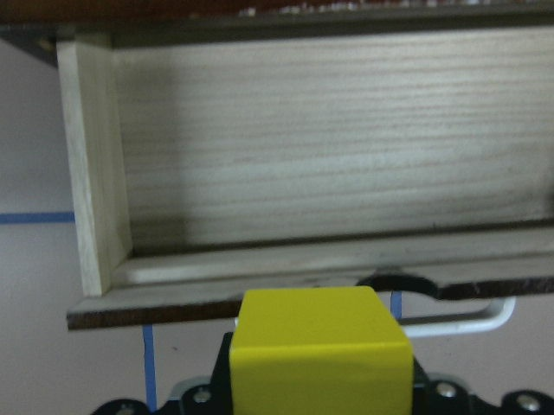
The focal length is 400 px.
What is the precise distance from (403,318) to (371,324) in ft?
0.784

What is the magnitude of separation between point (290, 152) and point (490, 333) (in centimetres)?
26.0

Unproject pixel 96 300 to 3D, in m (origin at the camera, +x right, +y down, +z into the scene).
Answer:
(-0.097, 0.049, 0.214)

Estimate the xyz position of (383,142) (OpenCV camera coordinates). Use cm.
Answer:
(6.7, -4.3, 26.0)

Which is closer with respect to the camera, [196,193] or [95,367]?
[196,193]

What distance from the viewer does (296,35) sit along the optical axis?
0.814ft

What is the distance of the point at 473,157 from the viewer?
26.7 cm

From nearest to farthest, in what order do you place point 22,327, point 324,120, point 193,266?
point 193,266 < point 324,120 < point 22,327

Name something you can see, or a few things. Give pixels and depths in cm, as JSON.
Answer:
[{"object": "bare drawer floor", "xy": [329, 173], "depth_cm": 26.0}, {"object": "block", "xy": [320, 354], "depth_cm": 10.7}]

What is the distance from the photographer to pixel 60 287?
344mm

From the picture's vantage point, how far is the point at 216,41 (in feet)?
0.816

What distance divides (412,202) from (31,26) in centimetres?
23.2

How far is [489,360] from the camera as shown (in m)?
0.365

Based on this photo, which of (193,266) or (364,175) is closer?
(193,266)

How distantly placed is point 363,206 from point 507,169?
10.1 centimetres

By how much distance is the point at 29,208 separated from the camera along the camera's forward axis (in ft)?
1.112

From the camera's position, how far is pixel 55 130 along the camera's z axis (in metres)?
0.336

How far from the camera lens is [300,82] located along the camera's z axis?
25.3 centimetres
